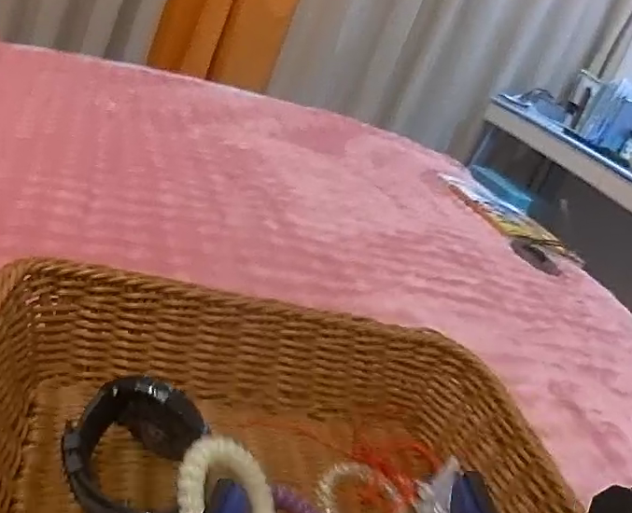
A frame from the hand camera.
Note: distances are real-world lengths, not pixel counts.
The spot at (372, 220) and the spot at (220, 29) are 129 centimetres apart.
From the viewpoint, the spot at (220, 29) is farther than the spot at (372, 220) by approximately 102 centimetres.
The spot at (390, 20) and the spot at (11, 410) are 195 centimetres apart.
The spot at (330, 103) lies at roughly 200 centimetres from the camera.
